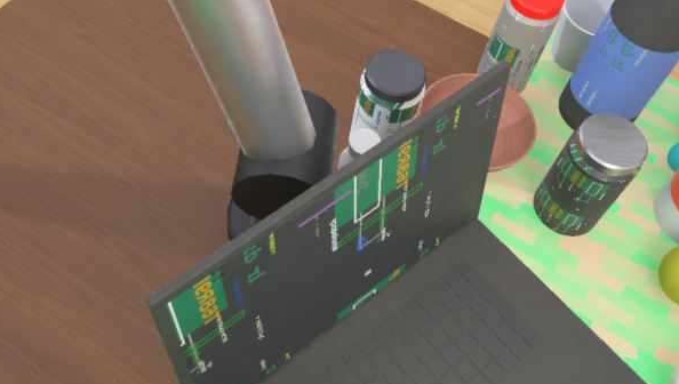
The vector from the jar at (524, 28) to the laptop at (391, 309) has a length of 332 millimetres.
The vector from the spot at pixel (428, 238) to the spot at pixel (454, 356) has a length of 114 millimetres.
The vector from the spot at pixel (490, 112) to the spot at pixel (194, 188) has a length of 327 millimetres.
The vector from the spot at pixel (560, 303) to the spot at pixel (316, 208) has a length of 329 millimetres.
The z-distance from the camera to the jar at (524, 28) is 802 millimetres.
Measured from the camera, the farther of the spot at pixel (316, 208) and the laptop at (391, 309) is the laptop at (391, 309).
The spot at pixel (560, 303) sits 761 millimetres from the camera.
